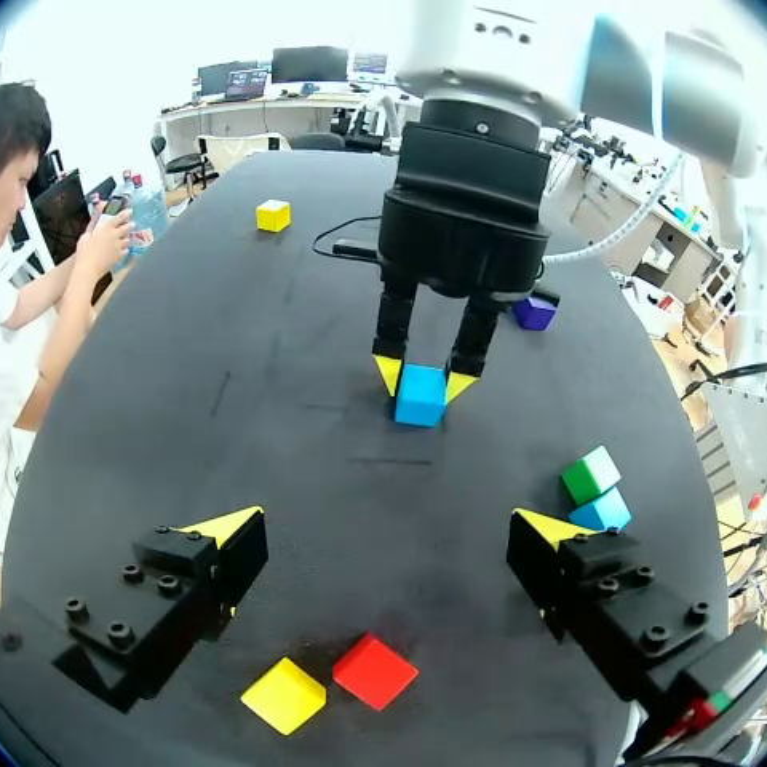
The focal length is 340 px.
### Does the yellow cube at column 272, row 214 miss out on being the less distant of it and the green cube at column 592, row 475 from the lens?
yes

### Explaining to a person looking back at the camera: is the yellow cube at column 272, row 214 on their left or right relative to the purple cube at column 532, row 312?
right

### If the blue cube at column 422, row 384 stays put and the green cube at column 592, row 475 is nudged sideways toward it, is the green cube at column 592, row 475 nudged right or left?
left

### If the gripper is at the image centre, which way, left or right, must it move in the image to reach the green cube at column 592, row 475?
right

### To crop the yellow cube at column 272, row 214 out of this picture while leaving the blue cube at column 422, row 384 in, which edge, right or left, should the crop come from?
left

